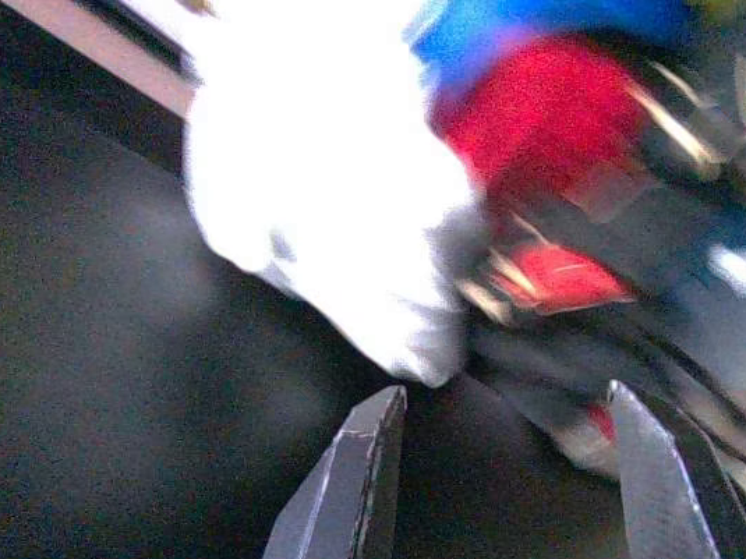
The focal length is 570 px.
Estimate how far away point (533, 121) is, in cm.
21.9
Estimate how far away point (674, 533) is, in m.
0.079
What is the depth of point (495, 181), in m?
0.235
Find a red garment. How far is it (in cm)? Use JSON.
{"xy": [552, 112], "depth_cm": 21.6}
